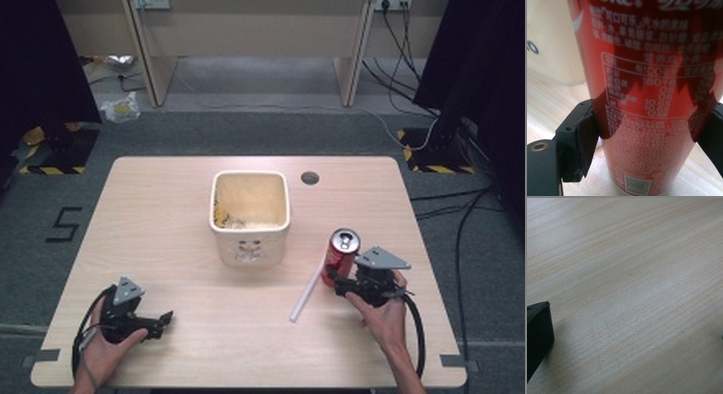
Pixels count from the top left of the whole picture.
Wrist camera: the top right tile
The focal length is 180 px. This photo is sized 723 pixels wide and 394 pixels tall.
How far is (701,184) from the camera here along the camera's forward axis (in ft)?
0.45

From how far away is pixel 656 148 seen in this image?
0.227ft

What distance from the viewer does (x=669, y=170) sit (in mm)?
85

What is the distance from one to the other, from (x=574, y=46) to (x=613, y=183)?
0.436 feet

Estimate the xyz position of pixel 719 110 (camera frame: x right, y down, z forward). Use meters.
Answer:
(0.043, 0.006, 0.080)

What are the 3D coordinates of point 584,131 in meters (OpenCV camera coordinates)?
(-0.017, 0.014, 0.076)

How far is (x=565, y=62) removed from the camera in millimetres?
188

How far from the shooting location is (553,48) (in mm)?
175

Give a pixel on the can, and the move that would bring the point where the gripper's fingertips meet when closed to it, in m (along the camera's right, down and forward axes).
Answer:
[654, 82], offset (-0.005, -0.011, -0.064)

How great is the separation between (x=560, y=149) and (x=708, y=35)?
63 mm

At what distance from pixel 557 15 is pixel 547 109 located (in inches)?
3.69

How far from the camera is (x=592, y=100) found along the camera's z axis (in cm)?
7.1

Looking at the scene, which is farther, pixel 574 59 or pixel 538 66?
pixel 538 66

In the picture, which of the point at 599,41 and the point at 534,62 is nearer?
the point at 599,41

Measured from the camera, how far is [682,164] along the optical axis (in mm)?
91

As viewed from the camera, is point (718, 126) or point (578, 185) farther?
point (578, 185)

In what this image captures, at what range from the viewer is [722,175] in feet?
0.25

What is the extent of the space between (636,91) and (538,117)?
162mm
